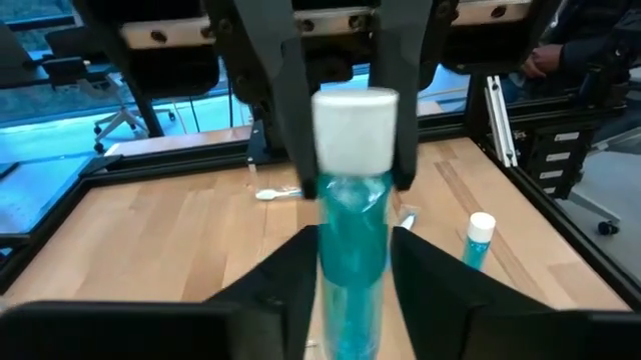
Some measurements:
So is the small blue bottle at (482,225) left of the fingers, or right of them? right
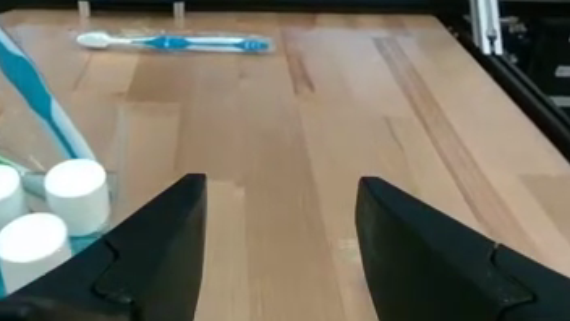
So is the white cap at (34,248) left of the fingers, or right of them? left
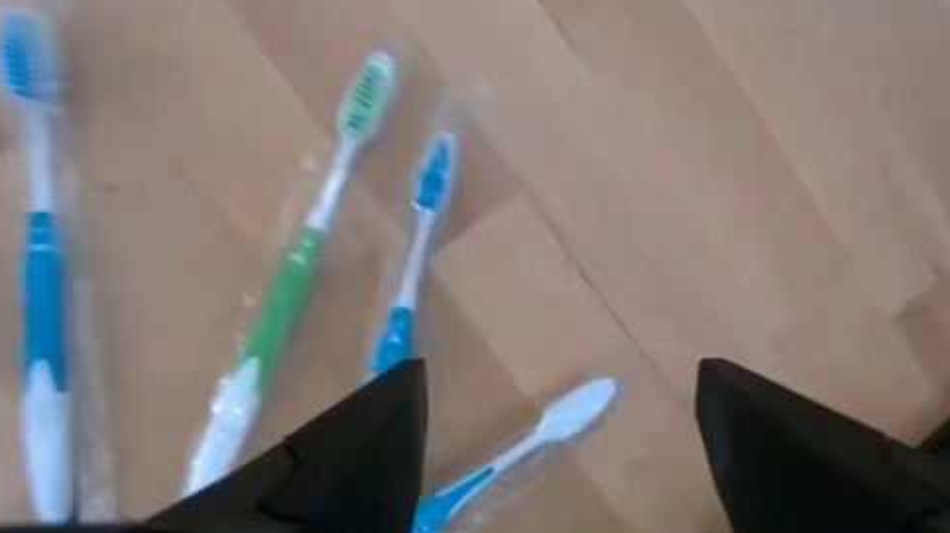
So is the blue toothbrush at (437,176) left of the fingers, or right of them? left
